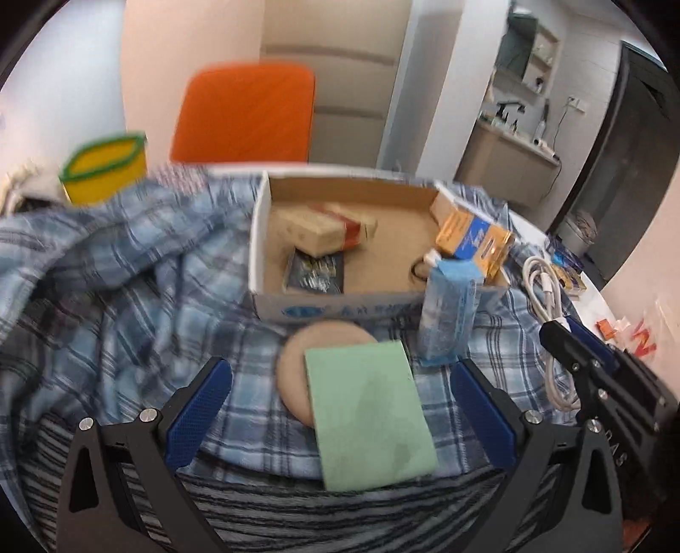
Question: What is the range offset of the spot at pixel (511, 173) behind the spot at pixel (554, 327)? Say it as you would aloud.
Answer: one hundred nine centimetres

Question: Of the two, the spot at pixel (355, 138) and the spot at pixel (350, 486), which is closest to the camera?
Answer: the spot at pixel (350, 486)

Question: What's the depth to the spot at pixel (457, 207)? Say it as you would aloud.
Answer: thirty-one centimetres

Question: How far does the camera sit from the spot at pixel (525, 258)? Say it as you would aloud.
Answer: twenty-eight centimetres

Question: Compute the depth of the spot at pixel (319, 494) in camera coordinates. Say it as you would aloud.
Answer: ten centimetres

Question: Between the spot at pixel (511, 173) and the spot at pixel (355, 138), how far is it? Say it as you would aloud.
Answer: one hundred centimetres

